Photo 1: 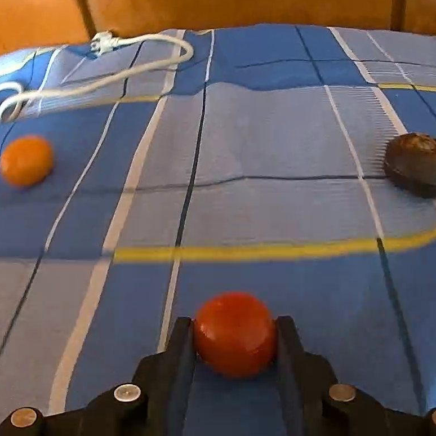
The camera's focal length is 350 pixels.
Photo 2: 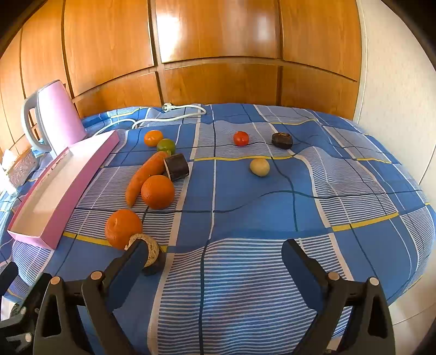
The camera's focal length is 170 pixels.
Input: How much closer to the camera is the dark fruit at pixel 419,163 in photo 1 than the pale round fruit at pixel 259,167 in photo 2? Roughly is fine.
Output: 0.06 metres
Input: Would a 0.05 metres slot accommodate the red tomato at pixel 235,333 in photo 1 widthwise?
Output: Yes
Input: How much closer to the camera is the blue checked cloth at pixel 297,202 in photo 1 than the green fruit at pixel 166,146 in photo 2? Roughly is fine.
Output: 0.09 metres
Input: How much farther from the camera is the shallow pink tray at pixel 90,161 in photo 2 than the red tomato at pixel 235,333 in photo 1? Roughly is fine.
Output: 0.13 metres
